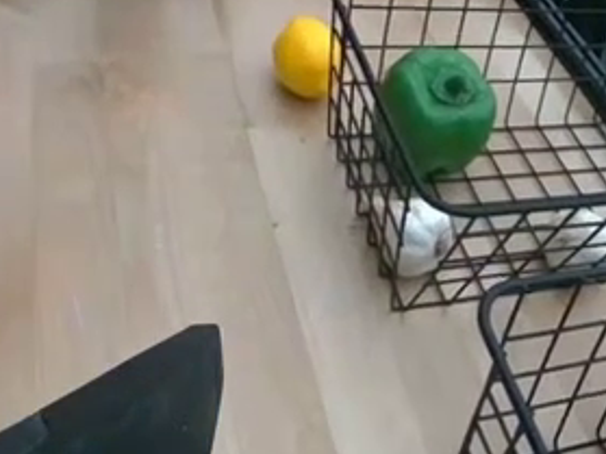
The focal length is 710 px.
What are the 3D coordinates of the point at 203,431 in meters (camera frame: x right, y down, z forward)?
(-0.013, 0.028, 0.097)

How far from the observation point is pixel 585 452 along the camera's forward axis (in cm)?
36.9

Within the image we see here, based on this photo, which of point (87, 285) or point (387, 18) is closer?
point (87, 285)

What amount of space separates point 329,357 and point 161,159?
0.595 ft

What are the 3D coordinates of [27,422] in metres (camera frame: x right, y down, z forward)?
(-0.028, 0.020, 0.074)

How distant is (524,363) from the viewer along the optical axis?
405 mm

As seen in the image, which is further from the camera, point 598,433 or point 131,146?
point 131,146

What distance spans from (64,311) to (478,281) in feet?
0.805

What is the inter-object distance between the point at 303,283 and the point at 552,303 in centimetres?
16.2

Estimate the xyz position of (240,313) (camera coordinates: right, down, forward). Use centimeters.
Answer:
(-3.5, 5.0, 40.4)

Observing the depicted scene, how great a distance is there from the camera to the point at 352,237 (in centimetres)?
45.4

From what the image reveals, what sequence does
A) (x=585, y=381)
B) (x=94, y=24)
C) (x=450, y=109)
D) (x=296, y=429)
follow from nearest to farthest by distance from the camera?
(x=296, y=429), (x=585, y=381), (x=450, y=109), (x=94, y=24)

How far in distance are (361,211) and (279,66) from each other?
0.448 feet

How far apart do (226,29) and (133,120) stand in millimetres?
137

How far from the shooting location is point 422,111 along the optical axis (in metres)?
0.442

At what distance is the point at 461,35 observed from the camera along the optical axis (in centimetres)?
63.4

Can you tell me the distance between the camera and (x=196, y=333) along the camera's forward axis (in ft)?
0.338

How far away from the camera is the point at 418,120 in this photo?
1.459 feet

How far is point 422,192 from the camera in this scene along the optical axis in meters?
0.314

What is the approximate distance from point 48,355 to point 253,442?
0.378 ft

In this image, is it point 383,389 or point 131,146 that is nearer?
point 383,389

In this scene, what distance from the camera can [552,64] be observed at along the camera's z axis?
0.607m

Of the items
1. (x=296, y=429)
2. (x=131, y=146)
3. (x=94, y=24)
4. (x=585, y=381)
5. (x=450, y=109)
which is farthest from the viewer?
(x=94, y=24)
